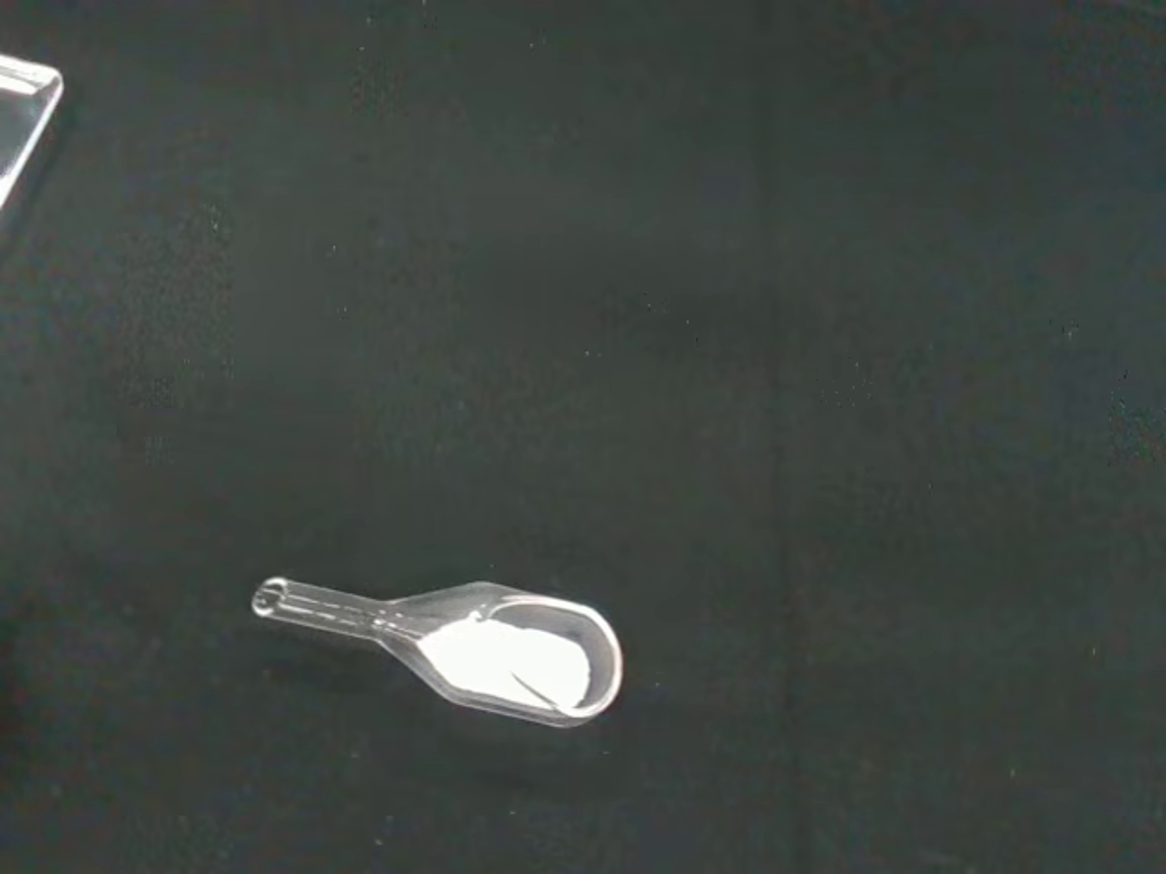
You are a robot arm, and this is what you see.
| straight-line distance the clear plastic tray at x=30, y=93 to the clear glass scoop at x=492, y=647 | 10.3 inches |
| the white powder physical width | 0.8 inches |
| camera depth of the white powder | 12.6 inches |
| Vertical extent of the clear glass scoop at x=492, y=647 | 0.9 inches |
